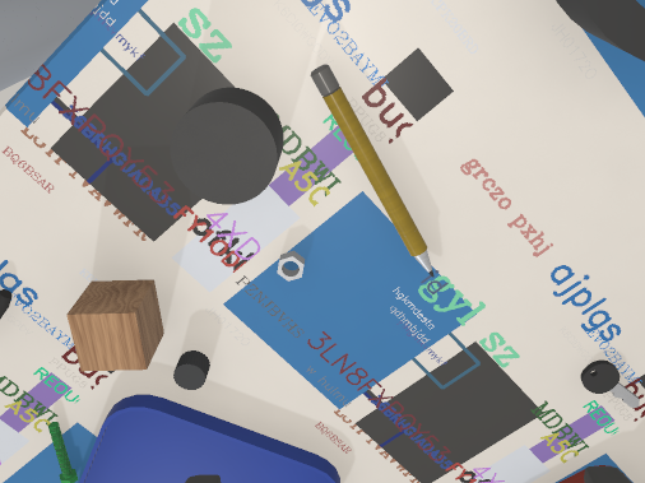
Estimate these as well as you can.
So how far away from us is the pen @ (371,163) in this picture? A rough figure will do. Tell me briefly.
The z-distance from the camera to the pen @ (371,163) is 318 mm.
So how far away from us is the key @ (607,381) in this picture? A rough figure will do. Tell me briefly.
The z-distance from the camera to the key @ (607,381) is 372 mm.
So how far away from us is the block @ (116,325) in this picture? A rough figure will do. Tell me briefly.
The z-distance from the camera to the block @ (116,325) is 336 mm.
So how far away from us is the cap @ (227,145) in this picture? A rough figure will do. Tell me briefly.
The z-distance from the camera to the cap @ (227,145) is 299 mm.
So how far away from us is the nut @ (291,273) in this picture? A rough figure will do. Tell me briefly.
The z-distance from the camera to the nut @ (291,273) is 353 mm.
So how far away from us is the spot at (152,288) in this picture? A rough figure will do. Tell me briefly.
The z-distance from the camera to the spot at (152,288) is 359 mm.
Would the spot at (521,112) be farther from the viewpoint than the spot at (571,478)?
no
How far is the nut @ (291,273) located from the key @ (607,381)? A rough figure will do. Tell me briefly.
The actual distance between the nut @ (291,273) and the key @ (607,381) is close to 187 mm.
